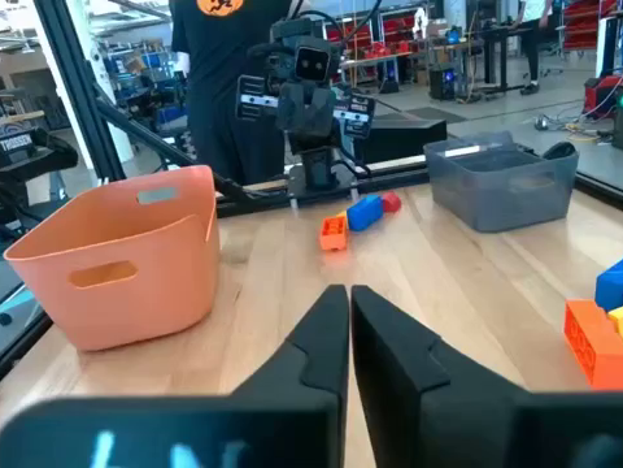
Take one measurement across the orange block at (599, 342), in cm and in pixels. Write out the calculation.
Physical span ≈ 3.4 cm
Endpoints: (575, 356), (617, 333)
Span in the image = √((617 − 575)² + (356 − 333)²) = 48 px
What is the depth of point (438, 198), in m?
0.64
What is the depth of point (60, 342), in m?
0.45
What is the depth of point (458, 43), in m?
5.28
